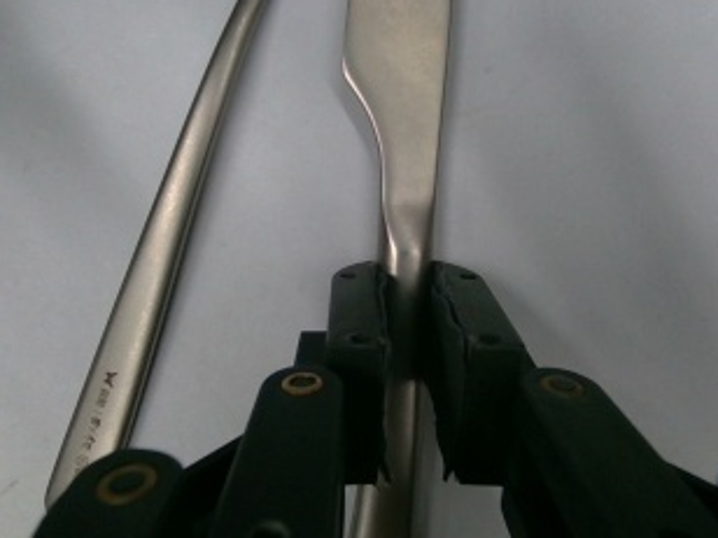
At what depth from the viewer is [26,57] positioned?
4.38 inches

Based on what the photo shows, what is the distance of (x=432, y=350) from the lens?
0.285 ft

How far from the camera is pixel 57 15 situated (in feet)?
0.363

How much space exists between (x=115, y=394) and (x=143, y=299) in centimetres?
2.2

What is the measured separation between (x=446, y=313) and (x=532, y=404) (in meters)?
0.021

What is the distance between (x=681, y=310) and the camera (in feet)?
0.366

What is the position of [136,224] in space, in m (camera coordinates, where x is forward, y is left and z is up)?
(0.113, 0.050, 0.010)

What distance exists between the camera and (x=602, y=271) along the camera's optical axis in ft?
0.366

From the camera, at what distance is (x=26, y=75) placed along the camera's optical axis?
0.112m

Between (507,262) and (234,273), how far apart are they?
6.0 cm

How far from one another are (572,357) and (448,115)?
0.060 meters

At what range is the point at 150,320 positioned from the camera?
0.367 ft

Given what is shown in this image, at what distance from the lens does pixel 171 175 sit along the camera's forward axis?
112 mm

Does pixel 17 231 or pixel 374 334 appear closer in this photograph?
pixel 374 334

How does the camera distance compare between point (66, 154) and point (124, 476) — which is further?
point (66, 154)

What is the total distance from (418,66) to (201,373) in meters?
0.083

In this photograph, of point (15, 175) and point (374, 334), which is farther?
point (15, 175)

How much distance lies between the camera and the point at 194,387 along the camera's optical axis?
0.114m

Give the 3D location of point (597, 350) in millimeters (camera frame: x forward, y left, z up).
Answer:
(112, -53, -18)

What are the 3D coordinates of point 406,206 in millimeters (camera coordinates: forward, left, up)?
(98, -9, 12)

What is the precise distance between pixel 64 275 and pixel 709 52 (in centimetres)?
15.0

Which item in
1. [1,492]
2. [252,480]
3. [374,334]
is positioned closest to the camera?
[252,480]

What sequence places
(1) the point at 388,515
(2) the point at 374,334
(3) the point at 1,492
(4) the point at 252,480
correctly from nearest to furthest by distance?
(4) the point at 252,480, (2) the point at 374,334, (1) the point at 388,515, (3) the point at 1,492
